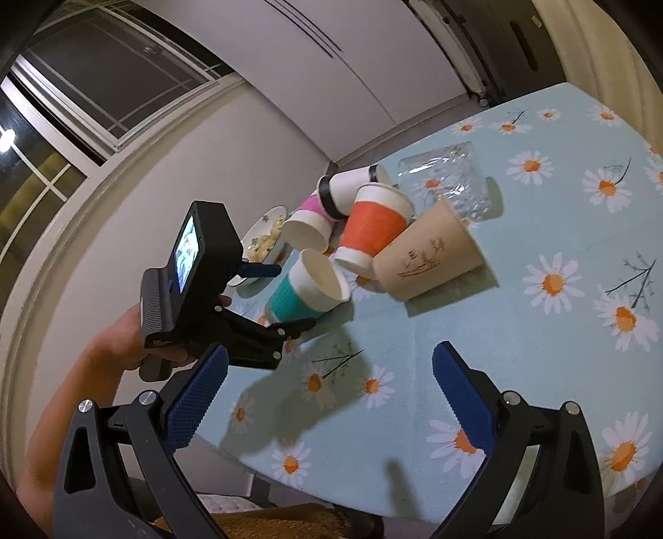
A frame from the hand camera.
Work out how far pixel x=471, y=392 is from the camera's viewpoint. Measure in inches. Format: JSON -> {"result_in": 2.9}
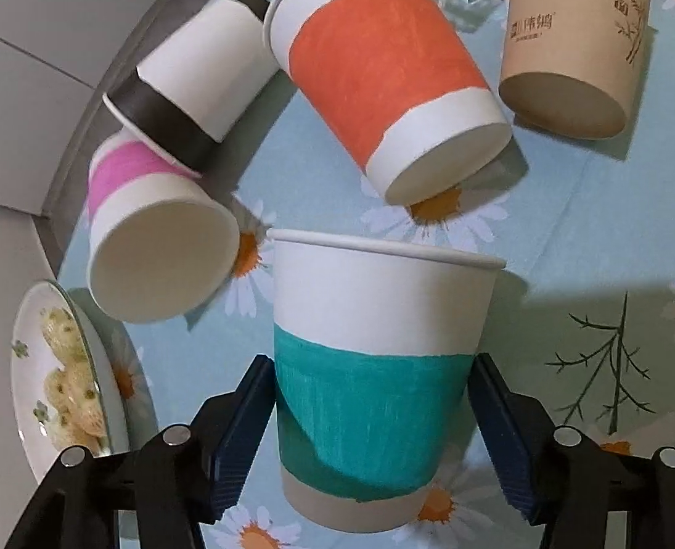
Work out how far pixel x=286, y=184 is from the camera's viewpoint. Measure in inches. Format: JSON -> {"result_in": 7.3}
